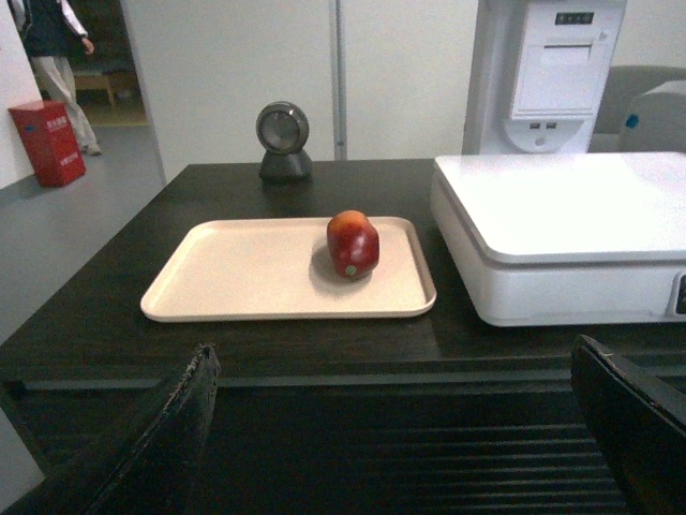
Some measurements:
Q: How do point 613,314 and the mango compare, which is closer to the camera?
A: point 613,314
